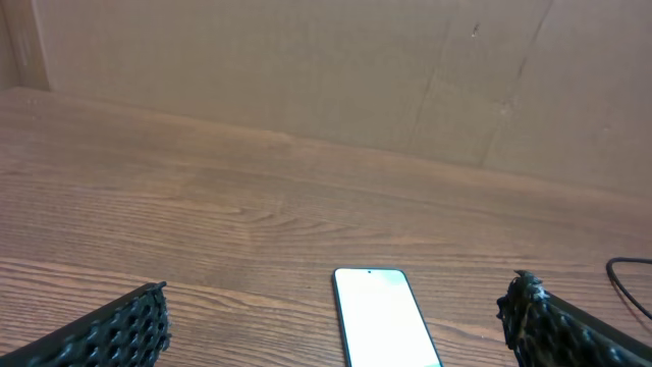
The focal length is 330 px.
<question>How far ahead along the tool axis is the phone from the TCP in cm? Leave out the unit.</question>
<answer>12.0</answer>
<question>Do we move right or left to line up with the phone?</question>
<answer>right</answer>
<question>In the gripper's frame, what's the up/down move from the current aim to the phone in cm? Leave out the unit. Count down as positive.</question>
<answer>+16.0</answer>
